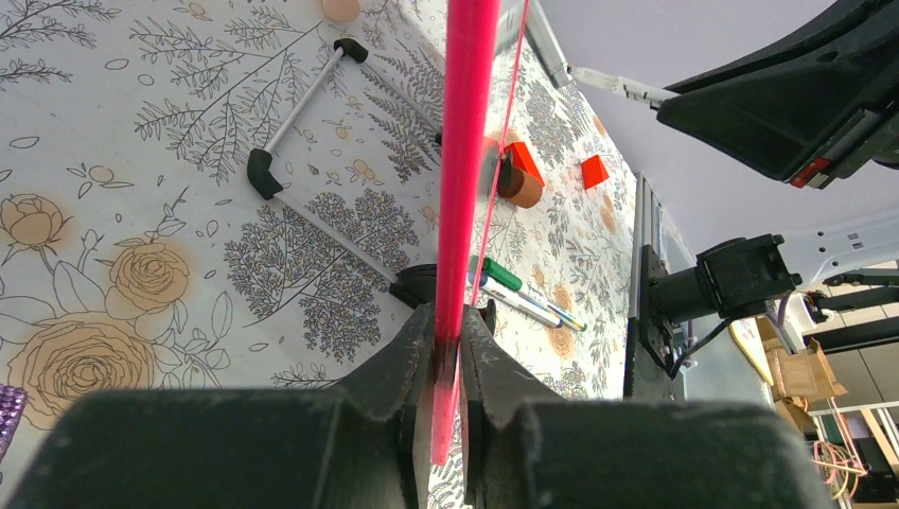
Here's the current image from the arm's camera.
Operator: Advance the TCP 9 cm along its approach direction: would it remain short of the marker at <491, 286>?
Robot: yes
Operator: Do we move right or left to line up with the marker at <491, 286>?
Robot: right
